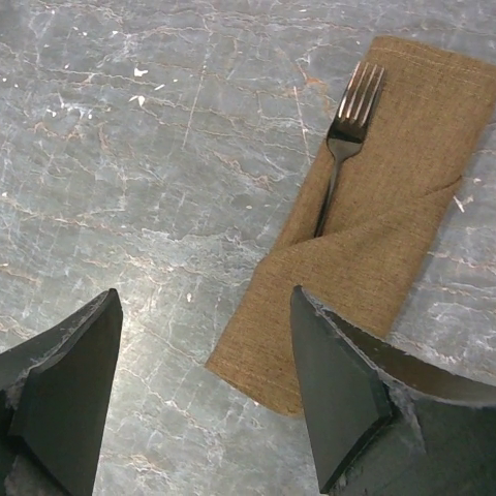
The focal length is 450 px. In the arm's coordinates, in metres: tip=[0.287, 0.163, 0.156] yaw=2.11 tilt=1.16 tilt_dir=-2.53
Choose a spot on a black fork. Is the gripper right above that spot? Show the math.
Black fork: at (345, 136)
Going straight down, the gripper lands at: (238, 331)
Gap right in the image ~ 0.071 m
Gap up in the image ~ 0.124 m
Image right, in the arm's axes = (cos(yaw), sin(yaw)) = (cos(2.11), sin(2.11)) = (-0.513, 0.858)
Image up, in the arm's axes = (-sin(yaw), cos(yaw)) = (-0.858, -0.513)
Move = gap right * image right + gap up * image up = 0.071 * (-0.513, 0.858) + 0.124 * (-0.858, -0.513) = (-0.143, -0.003) m
Target = tip + move = (0.287, 0.163) + (-0.143, -0.003) = (0.144, 0.160) m
Length of the move = sqrt((-0.143)**2 + (-0.003)**2) = 0.143 m
Lined up (within 0.02 m)? 0.143 >= 0.02, so no
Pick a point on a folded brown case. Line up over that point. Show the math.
Folded brown case: at (383, 248)
Going straight down, the gripper lands at: (238, 331)
Gap right in the image ~ 0.087 m
Gap up in the image ~ 0.047 m
Image right, in the arm's axes = (cos(yaw), sin(yaw)) = (cos(2.11), sin(2.11)) = (-0.513, 0.858)
Image up, in the arm's axes = (-sin(yaw), cos(yaw)) = (-0.858, -0.513)
Move = gap right * image right + gap up * image up = 0.087 * (-0.513, 0.858) + 0.047 * (-0.858, -0.513) = (-0.085, 0.051) m
Target = tip + move = (0.287, 0.163) + (-0.085, 0.051) = (0.202, 0.214) m
Length of the move = sqrt((-0.085)**2 + 0.051**2) = 0.099 m
Lined up already (within 0.02 m)? 0.099 >= 0.02, so no
